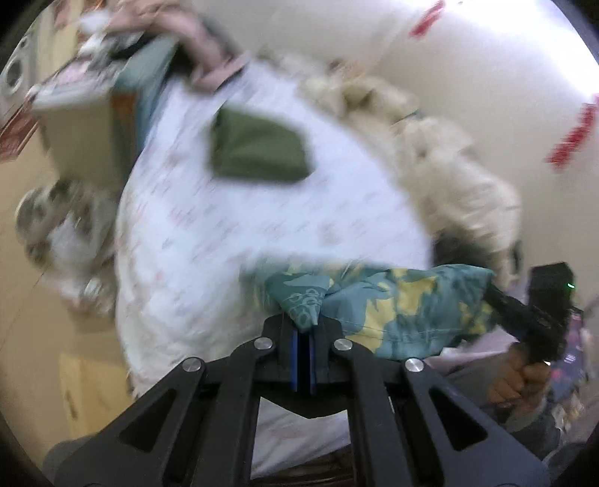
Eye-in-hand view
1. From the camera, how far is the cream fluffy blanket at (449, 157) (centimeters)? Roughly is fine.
The camera is 69 cm from the cream fluffy blanket at (449, 157).
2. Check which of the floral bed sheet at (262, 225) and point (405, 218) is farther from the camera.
Point (405, 218) is further away.
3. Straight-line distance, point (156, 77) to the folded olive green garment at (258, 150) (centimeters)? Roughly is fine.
It's about 35 cm.
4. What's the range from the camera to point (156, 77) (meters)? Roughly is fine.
I'd say 0.38 m.
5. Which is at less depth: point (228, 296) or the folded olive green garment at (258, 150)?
Point (228, 296) is in front.
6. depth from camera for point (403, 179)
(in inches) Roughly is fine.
That's 33 in.
